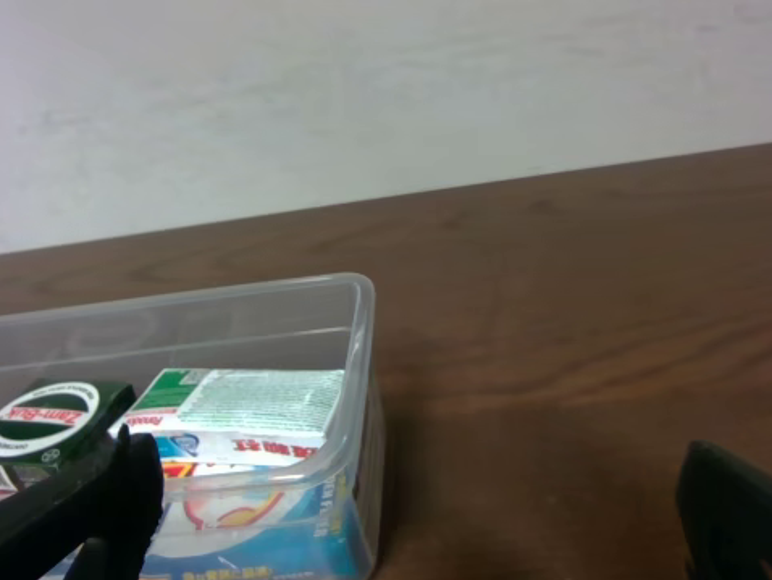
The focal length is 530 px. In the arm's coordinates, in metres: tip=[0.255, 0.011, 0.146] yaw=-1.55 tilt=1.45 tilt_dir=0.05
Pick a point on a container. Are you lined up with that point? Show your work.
Container: pixel (285, 323)
Where the gripper would land if lowered straight down: below the image
Offset right in the image ≈ -0.096 m
Offset up in the image ≈ 0.184 m
Image right, in the arm's axes = (cos(yaw), sin(yaw)) = (cos(-1.55), sin(-1.55)) = (0.021, -1.000)
Image up, in the arm's axes = (-sin(yaw), cos(yaw)) = (1.000, 0.021)
Move = offset right × image right + offset up × image up = -0.096 × (0.021, -1.000) + 0.184 × (1.000, 0.021) = (0.182, 0.100) m
Goal = tip + move = (0.255, 0.011) + (0.182, 0.100) = (0.437, 0.111) m
Length of the move = √(0.182² + 0.100²) = 0.208 m
Lined up (within 0.02 m)? 0.208 ≥ 0.02, so no
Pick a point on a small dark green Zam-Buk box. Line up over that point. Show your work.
Small dark green Zam-Buk box: pixel (47, 427)
Where the gripper would land if lowered straight down: below the image
Offset right in the image ≈ -0.221 m
Offset up in the image ≈ 0.133 m
Image right, in the arm's axes = (cos(yaw), sin(yaw)) = (cos(-1.55), sin(-1.55)) = (0.021, -1.000)
Image up, in the arm's axes = (-sin(yaw), cos(yaw)) = (1.000, 0.021)
Move = offset right × image right + offset up × image up = -0.221 × (0.021, -1.000) + 0.133 × (1.000, 0.021) = (0.128, 0.224) m
Goal = tip + move = (0.255, 0.011) + (0.128, 0.224) = (0.383, 0.235) m
Length of the move = √(0.128² + 0.224²) = 0.258 m
Lined up before moving (within 0.02 m)? 0.258 ≥ 0.02, so no
